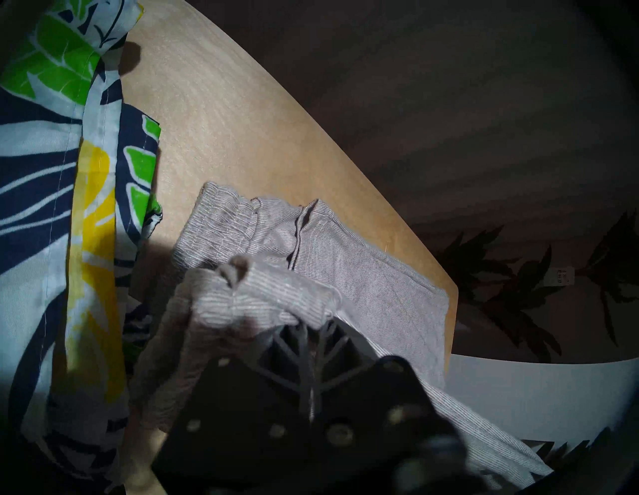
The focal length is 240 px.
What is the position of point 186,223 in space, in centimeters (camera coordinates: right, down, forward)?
(-8.9, -1.5, 16.4)

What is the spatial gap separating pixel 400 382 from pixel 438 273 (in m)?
0.489

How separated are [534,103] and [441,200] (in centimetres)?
53.0

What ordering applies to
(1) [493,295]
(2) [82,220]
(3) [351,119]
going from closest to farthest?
(2) [82,220] → (3) [351,119] → (1) [493,295]

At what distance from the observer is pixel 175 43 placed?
0.176 meters

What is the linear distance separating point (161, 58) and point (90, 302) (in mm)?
203

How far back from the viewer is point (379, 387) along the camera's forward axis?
67mm

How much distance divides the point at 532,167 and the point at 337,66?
2.415 ft

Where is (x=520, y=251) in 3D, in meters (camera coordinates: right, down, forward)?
(0.880, 0.023, 0.929)

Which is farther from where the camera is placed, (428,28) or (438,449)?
(428,28)

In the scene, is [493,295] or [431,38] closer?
[431,38]

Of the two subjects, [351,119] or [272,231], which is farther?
[351,119]

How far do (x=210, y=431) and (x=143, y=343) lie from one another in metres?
0.083

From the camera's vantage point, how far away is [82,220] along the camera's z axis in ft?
0.288

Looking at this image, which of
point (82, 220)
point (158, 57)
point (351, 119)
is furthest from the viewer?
point (351, 119)

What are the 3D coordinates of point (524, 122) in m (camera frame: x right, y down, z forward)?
(0.627, -0.368, 0.598)

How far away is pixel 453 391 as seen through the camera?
63.7cm

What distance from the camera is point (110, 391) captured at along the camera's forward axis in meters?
0.078

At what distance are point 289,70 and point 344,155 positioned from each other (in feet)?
2.066

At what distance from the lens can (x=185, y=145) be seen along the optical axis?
7.19 inches

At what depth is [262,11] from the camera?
0.580 metres

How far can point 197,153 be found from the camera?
189mm

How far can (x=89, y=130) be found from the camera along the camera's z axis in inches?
3.99
